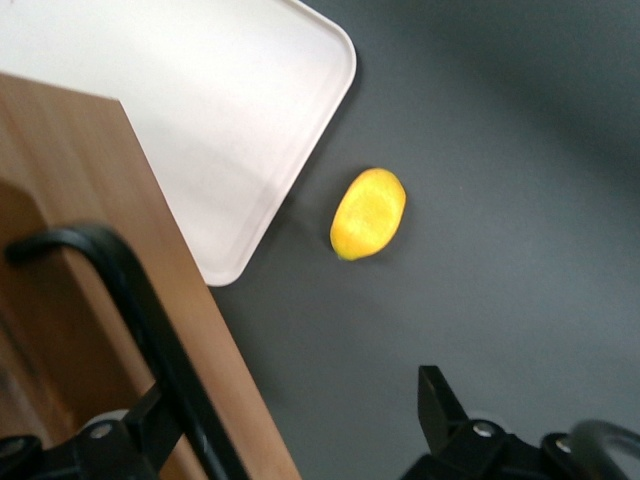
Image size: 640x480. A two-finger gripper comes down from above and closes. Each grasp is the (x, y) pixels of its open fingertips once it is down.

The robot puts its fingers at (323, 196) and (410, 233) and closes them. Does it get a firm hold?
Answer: Yes

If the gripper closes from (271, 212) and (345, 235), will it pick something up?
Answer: No

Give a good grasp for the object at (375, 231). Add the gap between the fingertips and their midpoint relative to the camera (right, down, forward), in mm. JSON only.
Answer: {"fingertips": [[331, 196], [403, 232]], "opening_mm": 74, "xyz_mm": [39, -24, 357]}

